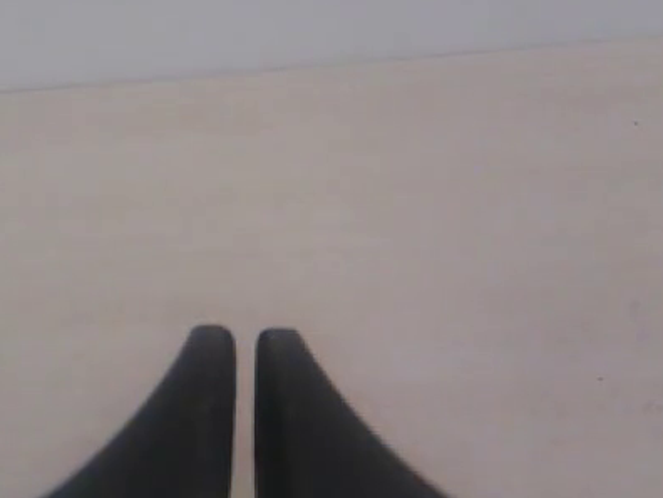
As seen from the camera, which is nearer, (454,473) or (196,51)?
(454,473)

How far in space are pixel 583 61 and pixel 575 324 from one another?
0.310 metres

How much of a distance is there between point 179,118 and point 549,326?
0.323 meters

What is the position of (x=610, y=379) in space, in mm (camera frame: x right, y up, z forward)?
(119, -55, 374)

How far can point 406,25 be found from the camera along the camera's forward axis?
0.642 m

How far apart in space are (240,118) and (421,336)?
26.4 cm

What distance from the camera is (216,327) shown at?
410 millimetres

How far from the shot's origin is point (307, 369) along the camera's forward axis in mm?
102

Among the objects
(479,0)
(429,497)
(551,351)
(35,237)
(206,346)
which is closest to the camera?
(429,497)

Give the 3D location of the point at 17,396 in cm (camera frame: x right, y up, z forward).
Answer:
(-14.6, -6.8, 37.8)

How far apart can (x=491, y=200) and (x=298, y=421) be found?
1.367 ft

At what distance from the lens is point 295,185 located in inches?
20.35

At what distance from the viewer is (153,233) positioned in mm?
481

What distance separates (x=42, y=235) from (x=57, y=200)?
0.128 feet

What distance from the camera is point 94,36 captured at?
62.5 cm

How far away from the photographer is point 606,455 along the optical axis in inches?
13.47

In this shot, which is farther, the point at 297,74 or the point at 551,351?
the point at 297,74

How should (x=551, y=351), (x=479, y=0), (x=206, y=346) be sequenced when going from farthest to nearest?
(x=479, y=0)
(x=551, y=351)
(x=206, y=346)

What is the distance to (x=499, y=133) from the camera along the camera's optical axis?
55.8cm

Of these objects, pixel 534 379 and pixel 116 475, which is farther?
pixel 534 379

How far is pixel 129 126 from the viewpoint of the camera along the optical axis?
598 mm

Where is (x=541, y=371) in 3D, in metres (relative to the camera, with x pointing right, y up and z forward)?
(0.092, -0.053, 0.379)

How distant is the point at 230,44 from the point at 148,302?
28.4 centimetres
